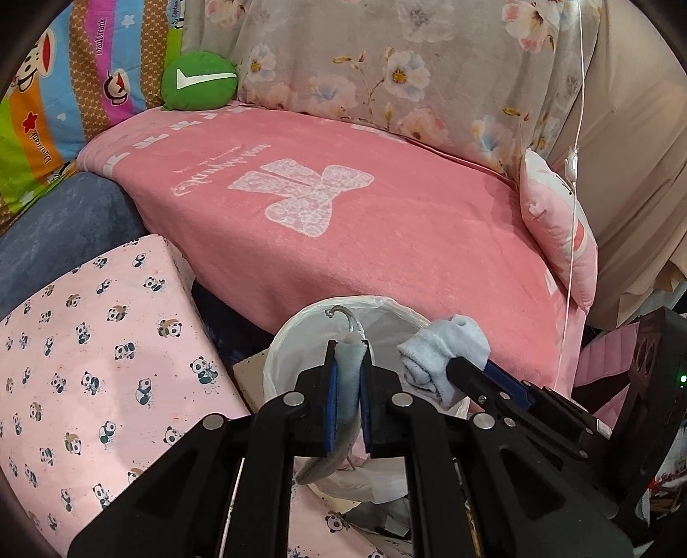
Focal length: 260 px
[INFO] range to the grey-blue drawstring pouch at (347,386) (mm): 105
[INFO] the pink blanket at (344,215) z-depth (mm): 437
[INFO] measured distance the sock at (442,352) to the surface at (420,71) (mm): 839
